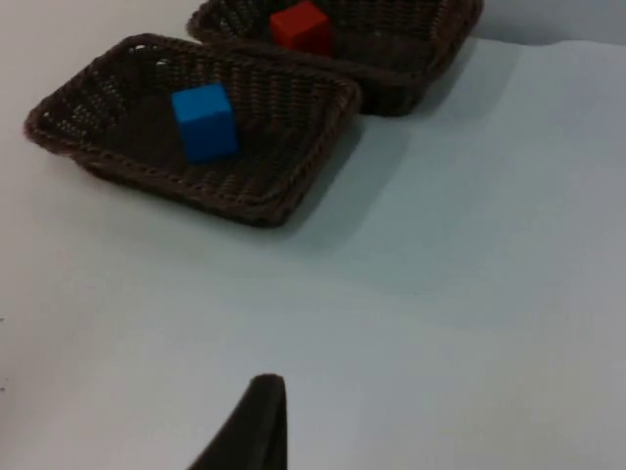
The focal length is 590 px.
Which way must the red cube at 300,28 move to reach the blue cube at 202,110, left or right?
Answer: left
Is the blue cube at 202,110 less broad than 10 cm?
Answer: Yes.
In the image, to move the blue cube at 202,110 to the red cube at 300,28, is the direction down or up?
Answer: up
